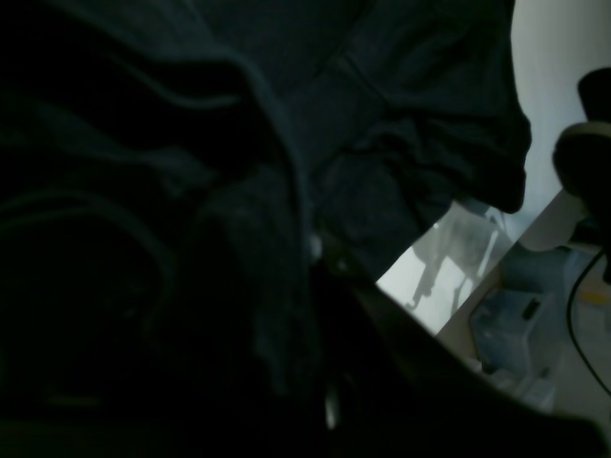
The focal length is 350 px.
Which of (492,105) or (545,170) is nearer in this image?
(492,105)

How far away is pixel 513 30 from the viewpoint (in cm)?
32.5

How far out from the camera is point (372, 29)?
0.678ft

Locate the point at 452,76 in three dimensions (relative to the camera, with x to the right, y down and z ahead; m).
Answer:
(0.108, -0.113, 0.267)

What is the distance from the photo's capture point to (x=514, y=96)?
33.3cm

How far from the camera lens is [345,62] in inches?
7.43

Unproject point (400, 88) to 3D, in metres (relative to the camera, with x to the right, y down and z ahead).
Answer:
(0.058, -0.086, 0.219)

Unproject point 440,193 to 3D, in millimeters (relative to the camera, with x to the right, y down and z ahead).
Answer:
(105, -28, 283)

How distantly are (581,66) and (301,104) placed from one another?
43.3 cm

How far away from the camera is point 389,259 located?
262 mm

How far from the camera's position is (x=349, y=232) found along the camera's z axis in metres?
0.23

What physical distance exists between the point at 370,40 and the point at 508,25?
0.602ft

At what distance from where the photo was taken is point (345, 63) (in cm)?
18.9

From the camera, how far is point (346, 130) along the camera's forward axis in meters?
0.19

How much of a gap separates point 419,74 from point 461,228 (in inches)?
5.96

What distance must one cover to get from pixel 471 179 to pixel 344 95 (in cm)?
15.8

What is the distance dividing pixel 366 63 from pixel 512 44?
8.36 inches

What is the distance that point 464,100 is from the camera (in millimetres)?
273

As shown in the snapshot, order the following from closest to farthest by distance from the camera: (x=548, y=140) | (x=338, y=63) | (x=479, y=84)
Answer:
(x=338, y=63) < (x=479, y=84) < (x=548, y=140)

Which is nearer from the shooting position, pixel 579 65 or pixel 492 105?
pixel 492 105

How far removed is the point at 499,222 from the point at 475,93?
5.87 inches

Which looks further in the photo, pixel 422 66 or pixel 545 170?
pixel 545 170

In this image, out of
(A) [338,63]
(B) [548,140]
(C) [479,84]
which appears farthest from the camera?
(B) [548,140]
